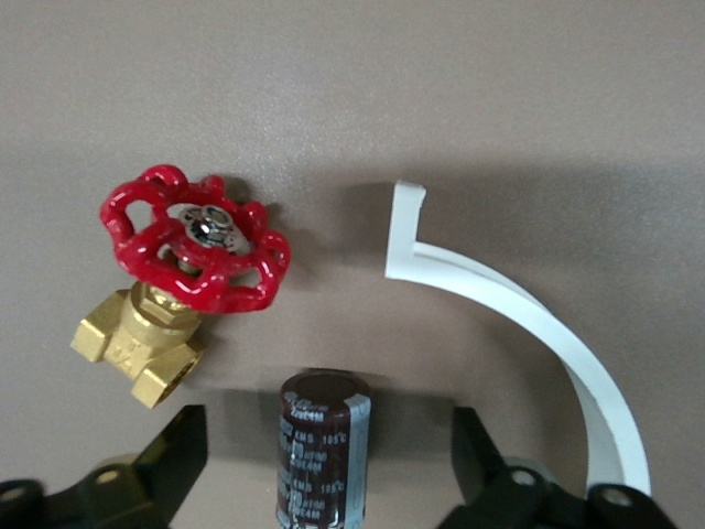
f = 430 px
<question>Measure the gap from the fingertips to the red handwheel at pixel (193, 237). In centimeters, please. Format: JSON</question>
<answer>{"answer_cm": 9.4}</answer>
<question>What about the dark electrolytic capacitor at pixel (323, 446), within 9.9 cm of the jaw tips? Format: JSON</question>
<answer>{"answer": true}</answer>
